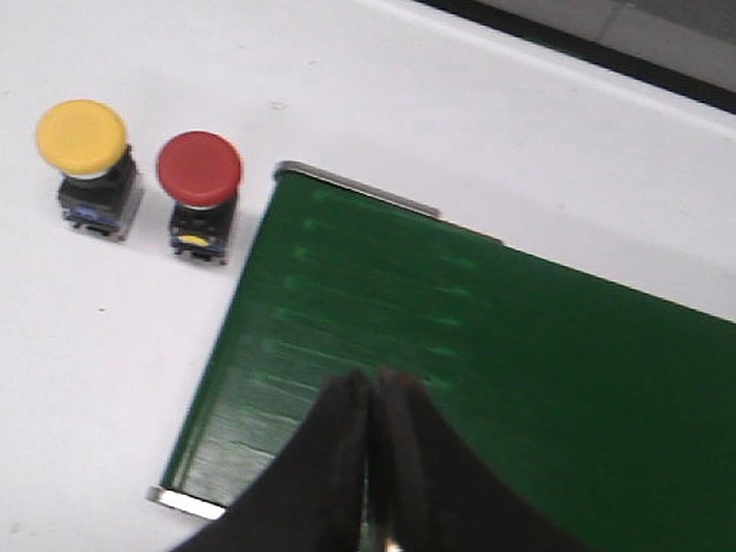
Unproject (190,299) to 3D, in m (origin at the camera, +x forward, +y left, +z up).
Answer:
(0.366, 0.092, -0.012)

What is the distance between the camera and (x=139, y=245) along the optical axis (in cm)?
37.3

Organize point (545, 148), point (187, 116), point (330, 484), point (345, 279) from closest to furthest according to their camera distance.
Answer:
point (330, 484)
point (345, 279)
point (187, 116)
point (545, 148)

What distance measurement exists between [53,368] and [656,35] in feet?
1.326

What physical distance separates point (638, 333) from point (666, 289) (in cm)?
10.4

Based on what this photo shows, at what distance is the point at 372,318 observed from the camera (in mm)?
309

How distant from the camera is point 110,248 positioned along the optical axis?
370 mm

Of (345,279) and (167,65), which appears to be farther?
(167,65)

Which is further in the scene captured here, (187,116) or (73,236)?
(187,116)

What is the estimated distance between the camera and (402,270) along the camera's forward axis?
0.320 meters

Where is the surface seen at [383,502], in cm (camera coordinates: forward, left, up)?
(9.7, -0.2, -3.1)

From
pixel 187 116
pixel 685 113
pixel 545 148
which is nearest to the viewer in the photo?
pixel 187 116

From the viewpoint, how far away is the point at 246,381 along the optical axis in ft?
0.949

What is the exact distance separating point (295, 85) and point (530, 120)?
5.96 inches

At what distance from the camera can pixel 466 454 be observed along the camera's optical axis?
0.090 m

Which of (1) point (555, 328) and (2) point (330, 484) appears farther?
(1) point (555, 328)

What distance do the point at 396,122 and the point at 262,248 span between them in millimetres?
157

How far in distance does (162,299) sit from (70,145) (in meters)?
0.092

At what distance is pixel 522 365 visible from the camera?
12.33 inches

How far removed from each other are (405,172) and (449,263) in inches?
4.27

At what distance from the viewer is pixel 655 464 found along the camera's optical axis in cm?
30.6

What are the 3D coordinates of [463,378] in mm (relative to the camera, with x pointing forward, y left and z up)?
(307, -42, -44)

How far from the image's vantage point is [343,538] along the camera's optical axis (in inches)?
2.95
